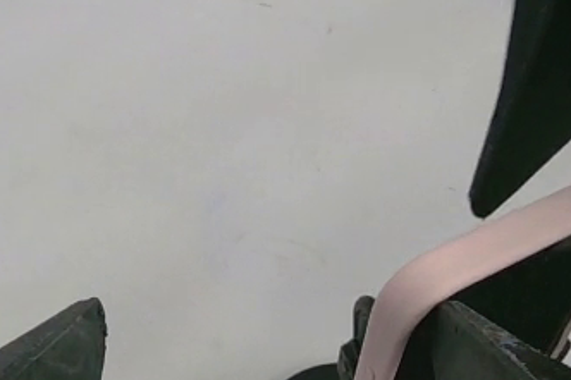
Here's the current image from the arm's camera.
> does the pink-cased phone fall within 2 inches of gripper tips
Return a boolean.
True
